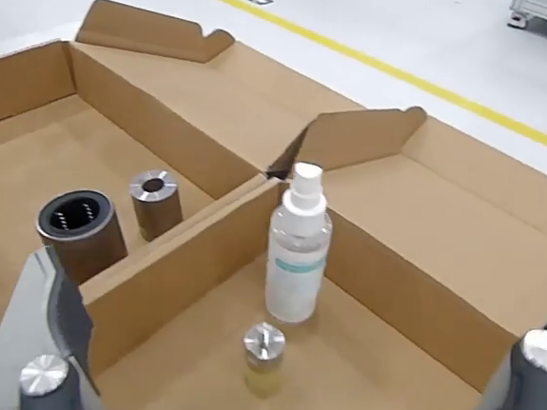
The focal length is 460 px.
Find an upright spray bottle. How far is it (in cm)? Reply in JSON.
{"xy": [296, 253], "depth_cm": 28.9}
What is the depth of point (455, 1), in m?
3.043
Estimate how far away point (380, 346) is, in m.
0.342
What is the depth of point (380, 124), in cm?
45.3
